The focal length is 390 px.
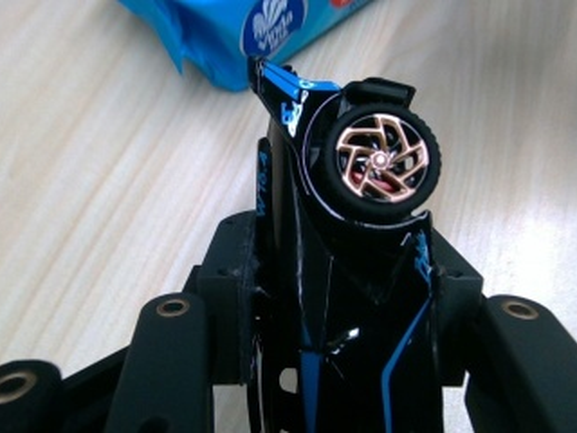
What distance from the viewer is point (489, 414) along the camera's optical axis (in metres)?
0.066

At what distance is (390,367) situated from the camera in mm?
73

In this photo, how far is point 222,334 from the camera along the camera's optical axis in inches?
2.97

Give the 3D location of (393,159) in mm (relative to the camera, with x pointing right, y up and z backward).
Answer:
(20, 11, -75)

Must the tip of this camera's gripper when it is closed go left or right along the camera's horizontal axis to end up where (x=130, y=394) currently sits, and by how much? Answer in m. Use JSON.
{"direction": "left", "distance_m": 0.030}

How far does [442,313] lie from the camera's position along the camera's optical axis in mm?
74

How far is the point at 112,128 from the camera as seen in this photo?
0.198 metres

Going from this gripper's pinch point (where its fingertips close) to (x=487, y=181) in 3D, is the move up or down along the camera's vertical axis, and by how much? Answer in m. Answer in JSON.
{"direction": "up", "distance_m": 0.022}

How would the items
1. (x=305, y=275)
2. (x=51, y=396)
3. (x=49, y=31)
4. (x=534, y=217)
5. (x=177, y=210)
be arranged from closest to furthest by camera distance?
(x=51, y=396) → (x=305, y=275) → (x=534, y=217) → (x=177, y=210) → (x=49, y=31)

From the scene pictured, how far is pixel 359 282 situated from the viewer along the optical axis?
75 millimetres

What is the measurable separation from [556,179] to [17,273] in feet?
0.762

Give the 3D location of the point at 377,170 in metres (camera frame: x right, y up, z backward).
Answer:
(0.017, 0.009, -0.075)

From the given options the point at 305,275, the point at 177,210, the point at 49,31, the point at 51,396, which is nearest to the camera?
the point at 51,396

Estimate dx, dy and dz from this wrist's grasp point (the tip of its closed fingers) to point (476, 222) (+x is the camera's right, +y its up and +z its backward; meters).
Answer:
(0.064, 0.005, -0.039)

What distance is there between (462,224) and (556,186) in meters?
0.040

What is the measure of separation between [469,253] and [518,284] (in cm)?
1.9

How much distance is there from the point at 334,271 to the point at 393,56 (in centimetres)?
15.0

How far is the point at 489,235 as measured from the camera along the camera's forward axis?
0.492 ft

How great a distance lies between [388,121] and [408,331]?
40 millimetres

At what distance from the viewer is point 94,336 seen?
0.157 meters

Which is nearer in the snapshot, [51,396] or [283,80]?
[51,396]

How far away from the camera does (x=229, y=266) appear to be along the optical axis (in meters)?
0.078

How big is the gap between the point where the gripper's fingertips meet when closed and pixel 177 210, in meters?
0.085

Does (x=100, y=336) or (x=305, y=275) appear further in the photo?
(x=100, y=336)

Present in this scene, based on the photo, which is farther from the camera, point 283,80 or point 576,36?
point 576,36

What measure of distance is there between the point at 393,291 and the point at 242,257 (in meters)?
0.031

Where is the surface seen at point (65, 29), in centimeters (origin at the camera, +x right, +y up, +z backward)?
(-13.4, 11.2, -23.3)
